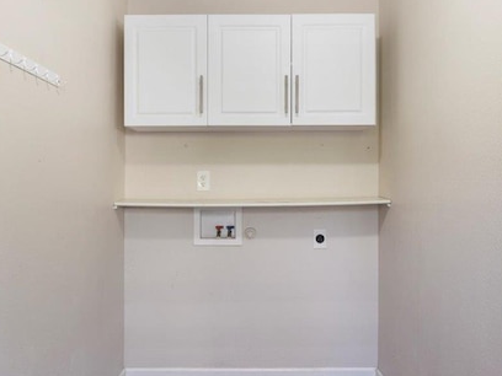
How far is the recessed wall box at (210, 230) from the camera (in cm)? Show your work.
Edge pixels: (193, 226), (242, 226)
Actual size ≈ 31.5 cm
Size in the image = 242 − 193 = 49 px
Focal length ≈ 370 px
Depth = focal length × actual size / size in the image = 370 × 31.5 / 49 = 237.9 cm
